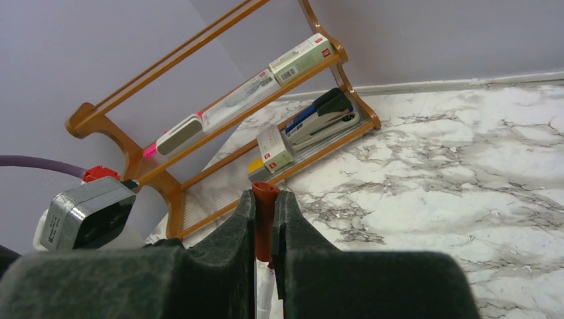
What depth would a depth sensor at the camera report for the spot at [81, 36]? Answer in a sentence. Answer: Relative to the camera, the spot at [81, 36] sits at a depth of 603 mm.
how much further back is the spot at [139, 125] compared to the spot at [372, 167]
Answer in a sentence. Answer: The extra depth of the spot at [139, 125] over the spot at [372, 167] is 207 mm.
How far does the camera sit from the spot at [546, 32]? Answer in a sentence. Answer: The distance between the lens and the spot at [546, 32] is 422 mm.
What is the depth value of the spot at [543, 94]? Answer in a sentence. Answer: The spot at [543, 94] sits 428 mm from the camera.
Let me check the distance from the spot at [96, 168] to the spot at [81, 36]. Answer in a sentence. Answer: Measured point to point, the spot at [96, 168] and the spot at [81, 36] are 557 mm apart.
